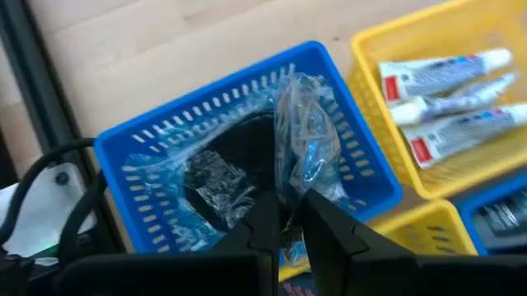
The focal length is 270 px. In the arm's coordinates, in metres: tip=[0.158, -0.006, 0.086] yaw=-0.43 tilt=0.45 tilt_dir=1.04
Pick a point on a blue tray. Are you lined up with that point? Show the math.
Blue tray: pixel (145, 152)
Spot straight below the gripper: (272, 188)
Offset right in the picture ≈ -0.085 m
Offset up in the picture ≈ 0.024 m
Picture right, in the arm's axes = (cos(yaw), sin(yaw)) = (cos(-0.43), sin(-0.43)) = (0.909, -0.417)
Picture up, in the arm's axes = (-sin(yaw), cos(yaw)) = (0.417, 0.909)
Move = offset right × picture right + offset up × picture up = -0.085 × (0.909, -0.417) + 0.024 × (0.417, 0.909) = (-0.067, 0.057) m
Goal = tip + move = (0.158, -0.006) + (-0.067, 0.057) = (0.091, 0.051) m
Distance to move = √((-0.067)² + 0.057²) = 0.088 m
Lined up (within 0.02 m)? 0.088 ≥ 0.02, so no
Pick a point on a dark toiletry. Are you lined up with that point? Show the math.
Dark toiletry: pixel (239, 168)
Spot straight below the gripper: (272, 188)
Offset right in the picture ≈ -0.024 m
Offset up in the picture ≈ 0.014 m
Picture right, in the arm's axes = (cos(yaw), sin(yaw)) = (cos(-0.43), sin(-0.43)) = (0.909, -0.417)
Picture up, in the arm's axes = (-sin(yaw), cos(yaw)) = (0.417, 0.909)
Move = offset right × picture right + offset up × picture up = -0.024 × (0.909, -0.417) + 0.014 × (0.417, 0.909) = (-0.016, 0.023) m
Goal = tip + move = (0.158, -0.006) + (-0.016, 0.023) = (0.142, 0.017) m
Distance to move = √((-0.016)² + 0.023²) = 0.028 m
Lined up (within 0.02 m)? 0.028 ≥ 0.02, so no
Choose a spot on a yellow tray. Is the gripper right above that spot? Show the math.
Yellow tray: pixel (494, 24)
Spot straight below the gripper: (272, 188)
Offset right in the picture ≈ 0.183 m
Offset up in the picture ≈ 0.133 m
Picture right, in the arm's axes = (cos(yaw), sin(yaw)) = (cos(-0.43), sin(-0.43)) = (0.909, -0.417)
Picture up, in the arm's axes = (-sin(yaw), cos(yaw)) = (0.417, 0.909)
Move = offset right × picture right + offset up × picture up = 0.183 × (0.909, -0.417) + 0.133 × (0.417, 0.909) = (0.222, 0.045) m
Goal = tip + move = (0.158, -0.006) + (0.222, 0.045) = (0.380, 0.039) m
Distance to move = √(0.222² + 0.045²) = 0.227 m
Lined up (within 0.02 m)? 0.227 ≥ 0.02, so no
